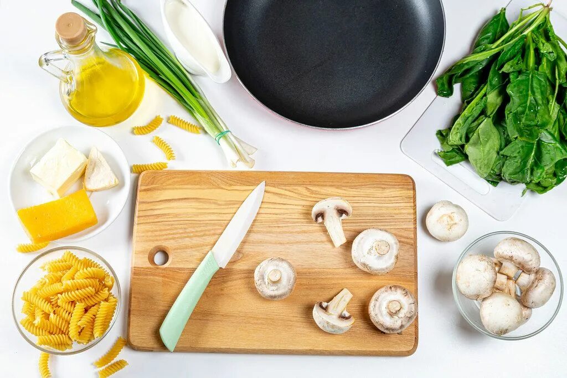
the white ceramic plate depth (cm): 93.2
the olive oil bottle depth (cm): 89.8
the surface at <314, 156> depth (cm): 97.4
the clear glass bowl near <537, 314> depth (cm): 92.6
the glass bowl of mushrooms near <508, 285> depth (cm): 91.8
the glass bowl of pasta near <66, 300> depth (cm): 85.6
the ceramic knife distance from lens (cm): 90.0
